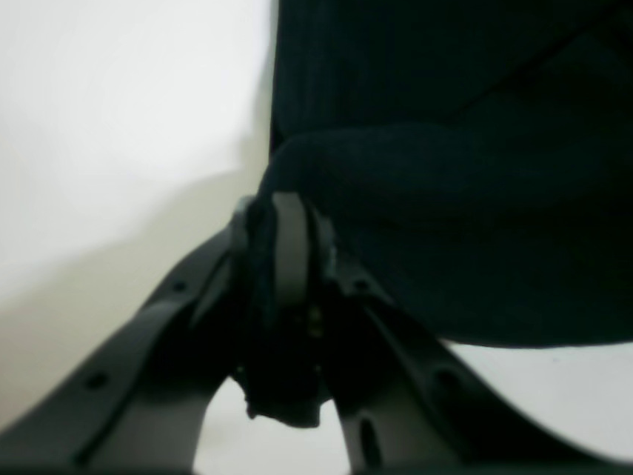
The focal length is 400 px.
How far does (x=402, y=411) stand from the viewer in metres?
0.067

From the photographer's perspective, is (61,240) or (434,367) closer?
(434,367)

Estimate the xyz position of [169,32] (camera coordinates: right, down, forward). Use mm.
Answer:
(-67, -94, 179)

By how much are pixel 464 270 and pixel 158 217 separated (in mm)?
134

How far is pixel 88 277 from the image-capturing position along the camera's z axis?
0.190 metres

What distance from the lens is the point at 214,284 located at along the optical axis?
87 mm

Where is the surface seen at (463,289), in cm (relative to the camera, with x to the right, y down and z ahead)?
(5.5, 2.0, 15.8)

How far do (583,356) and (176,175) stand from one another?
0.182 m

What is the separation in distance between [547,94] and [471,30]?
0.117 ft

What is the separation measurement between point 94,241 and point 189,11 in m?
0.117

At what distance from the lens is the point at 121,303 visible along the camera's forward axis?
0.617 ft

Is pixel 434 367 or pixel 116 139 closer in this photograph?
pixel 434 367

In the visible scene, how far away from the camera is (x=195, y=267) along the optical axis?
0.298 feet

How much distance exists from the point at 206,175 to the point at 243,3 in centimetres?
7.6

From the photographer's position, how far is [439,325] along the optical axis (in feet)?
0.518

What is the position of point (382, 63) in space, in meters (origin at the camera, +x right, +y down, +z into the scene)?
(0.024, -0.066, 0.157)

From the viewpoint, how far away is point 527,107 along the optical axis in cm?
15.4

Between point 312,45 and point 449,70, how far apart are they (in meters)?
0.052

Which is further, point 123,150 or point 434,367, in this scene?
point 123,150

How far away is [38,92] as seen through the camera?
0.191m

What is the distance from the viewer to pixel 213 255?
9.5 centimetres
